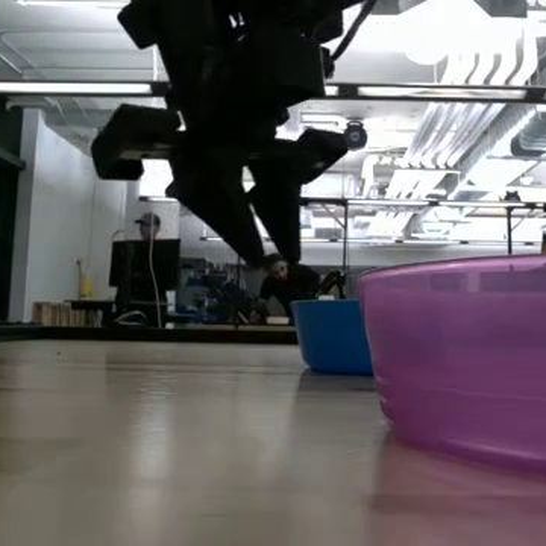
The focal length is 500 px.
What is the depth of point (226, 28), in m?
0.34
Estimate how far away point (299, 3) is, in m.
0.34
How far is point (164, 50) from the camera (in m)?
0.34
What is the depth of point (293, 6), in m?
0.34
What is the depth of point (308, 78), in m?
0.30
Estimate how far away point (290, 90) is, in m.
0.31
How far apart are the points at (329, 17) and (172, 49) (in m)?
0.12
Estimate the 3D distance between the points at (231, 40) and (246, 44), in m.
0.06
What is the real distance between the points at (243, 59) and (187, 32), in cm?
6.8
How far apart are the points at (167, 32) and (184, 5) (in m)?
0.02
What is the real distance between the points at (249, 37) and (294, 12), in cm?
7.7
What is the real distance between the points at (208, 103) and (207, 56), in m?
0.03
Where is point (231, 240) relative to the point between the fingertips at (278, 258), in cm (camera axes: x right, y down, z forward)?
-3.0, -1.2, -0.6
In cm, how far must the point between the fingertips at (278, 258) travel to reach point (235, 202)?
4.7
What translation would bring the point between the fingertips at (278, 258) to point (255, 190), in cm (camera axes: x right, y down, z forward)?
-2.1, -5.2, 4.1
